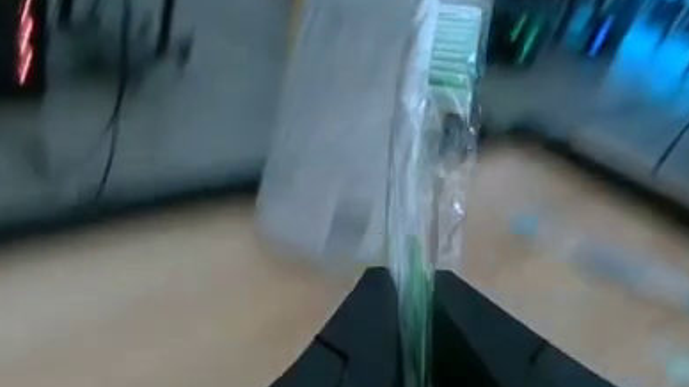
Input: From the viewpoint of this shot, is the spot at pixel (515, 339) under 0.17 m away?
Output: Yes.
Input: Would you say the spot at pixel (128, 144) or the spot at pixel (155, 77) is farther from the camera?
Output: The spot at pixel (155, 77).
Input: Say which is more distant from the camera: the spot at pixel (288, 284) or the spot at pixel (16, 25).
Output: The spot at pixel (16, 25).
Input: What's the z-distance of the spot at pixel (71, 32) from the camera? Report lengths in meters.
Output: Around 2.74 m.
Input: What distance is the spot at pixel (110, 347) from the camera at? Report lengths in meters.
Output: Around 0.30 m.
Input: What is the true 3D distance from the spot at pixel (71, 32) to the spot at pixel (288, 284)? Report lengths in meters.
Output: Around 2.80 m.
